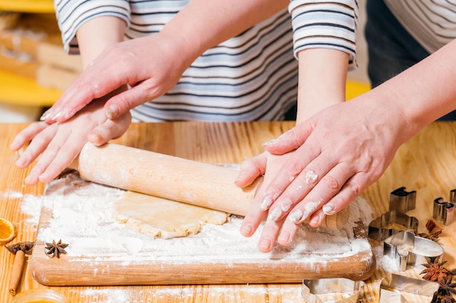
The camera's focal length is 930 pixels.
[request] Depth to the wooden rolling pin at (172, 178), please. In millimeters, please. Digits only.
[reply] 1115
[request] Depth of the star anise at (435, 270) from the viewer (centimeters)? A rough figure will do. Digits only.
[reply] 104
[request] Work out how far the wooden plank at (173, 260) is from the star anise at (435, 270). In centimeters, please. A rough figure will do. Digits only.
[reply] 29
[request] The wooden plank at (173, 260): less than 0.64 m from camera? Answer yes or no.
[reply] no
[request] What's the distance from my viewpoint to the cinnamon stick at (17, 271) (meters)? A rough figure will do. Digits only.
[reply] 1.04
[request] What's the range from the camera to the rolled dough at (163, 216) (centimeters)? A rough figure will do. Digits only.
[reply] 110
